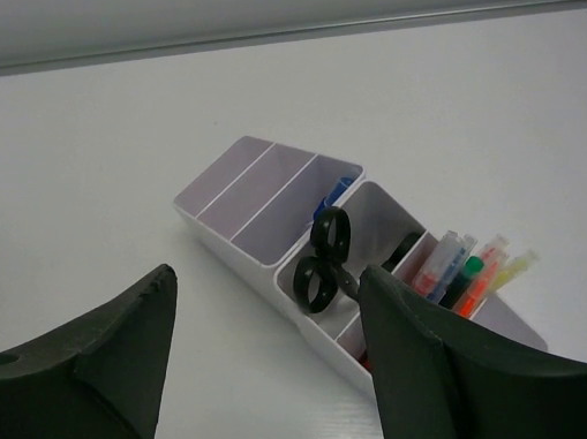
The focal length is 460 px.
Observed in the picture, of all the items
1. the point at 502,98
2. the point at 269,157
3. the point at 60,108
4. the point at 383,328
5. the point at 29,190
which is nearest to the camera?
the point at 383,328

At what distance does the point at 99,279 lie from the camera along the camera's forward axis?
0.438m

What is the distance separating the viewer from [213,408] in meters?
0.364

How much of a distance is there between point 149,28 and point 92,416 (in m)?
0.667

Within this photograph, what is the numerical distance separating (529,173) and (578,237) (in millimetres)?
73

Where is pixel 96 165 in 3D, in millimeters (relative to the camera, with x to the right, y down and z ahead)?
(-230, -63, 515)

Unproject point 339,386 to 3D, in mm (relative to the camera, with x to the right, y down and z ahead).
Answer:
(36, 130, 359)

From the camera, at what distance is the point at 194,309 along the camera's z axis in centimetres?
40.9

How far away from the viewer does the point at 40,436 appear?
0.062m

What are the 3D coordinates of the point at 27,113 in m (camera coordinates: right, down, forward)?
(-0.355, -0.141, 0.580)

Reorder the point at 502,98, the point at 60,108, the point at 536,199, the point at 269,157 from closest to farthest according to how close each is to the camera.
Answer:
the point at 269,157 < the point at 536,199 < the point at 502,98 < the point at 60,108

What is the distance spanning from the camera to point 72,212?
485 millimetres

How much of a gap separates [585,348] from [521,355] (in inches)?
13.21

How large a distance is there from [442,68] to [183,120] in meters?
0.303

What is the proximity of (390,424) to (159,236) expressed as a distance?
0.375 meters

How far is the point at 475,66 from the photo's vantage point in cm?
50.7

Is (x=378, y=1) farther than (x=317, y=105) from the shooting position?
Yes

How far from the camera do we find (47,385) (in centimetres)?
6.3

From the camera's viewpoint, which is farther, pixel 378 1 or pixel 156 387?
pixel 378 1

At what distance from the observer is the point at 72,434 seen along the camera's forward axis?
7.1cm

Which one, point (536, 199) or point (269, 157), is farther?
point (536, 199)

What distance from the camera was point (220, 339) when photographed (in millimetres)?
391

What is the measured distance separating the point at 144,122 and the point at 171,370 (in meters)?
0.300
